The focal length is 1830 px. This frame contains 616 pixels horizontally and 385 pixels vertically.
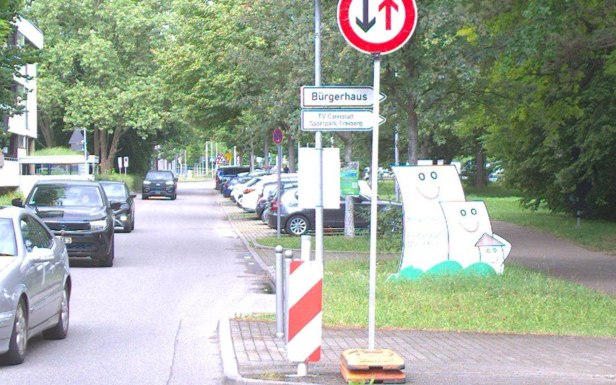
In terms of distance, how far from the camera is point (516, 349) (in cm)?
1785

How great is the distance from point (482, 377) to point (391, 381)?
130 cm

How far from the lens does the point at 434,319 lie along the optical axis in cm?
2075

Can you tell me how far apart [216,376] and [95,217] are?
19.5 metres

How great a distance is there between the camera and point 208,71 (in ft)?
227

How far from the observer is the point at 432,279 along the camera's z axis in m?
26.9

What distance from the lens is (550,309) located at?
22664 millimetres

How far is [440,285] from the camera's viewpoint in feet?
81.8

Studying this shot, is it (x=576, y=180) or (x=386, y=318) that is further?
(x=576, y=180)

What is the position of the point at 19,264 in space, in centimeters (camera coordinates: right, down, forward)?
(-259, 64, 1632)

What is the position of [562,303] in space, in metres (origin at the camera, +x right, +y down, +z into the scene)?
(3.27, 1.42, 23.61)

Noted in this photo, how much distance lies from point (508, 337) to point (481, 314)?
129cm

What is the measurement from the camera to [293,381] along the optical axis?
526 inches

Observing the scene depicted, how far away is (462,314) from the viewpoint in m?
21.5

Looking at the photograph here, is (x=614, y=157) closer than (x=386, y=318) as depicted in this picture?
No

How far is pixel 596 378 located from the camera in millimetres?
14462

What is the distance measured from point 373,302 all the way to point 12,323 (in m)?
7.73

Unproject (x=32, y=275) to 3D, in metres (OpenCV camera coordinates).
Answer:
(-2.40, 0.72, 15.87)

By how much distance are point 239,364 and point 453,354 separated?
7.76 ft

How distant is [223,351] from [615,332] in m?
5.49
